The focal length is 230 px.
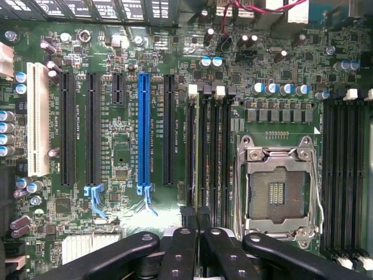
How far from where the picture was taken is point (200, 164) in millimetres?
195

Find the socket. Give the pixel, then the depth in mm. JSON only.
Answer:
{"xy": [279, 186], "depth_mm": 201}

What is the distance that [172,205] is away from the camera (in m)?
0.196

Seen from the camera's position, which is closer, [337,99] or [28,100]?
[28,100]

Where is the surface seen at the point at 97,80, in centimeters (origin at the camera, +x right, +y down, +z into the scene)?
(-7.1, -5.0, 18.3)

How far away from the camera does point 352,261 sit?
7.79 inches

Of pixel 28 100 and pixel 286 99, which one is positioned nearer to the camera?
pixel 28 100

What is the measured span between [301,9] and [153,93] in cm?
13.1

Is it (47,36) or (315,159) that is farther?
(315,159)

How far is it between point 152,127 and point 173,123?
0.018 meters

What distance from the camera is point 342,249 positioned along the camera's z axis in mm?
206

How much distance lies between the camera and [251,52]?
0.632ft

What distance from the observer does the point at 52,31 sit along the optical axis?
0.184 m

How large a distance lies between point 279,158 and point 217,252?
0.437 feet

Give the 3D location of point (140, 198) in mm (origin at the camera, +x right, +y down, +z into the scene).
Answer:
(-38, 47, 194)

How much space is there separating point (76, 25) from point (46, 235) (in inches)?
6.83

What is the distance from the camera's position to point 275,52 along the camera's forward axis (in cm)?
20.1

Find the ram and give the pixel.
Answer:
(196, 152)

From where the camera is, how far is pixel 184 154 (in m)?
0.196
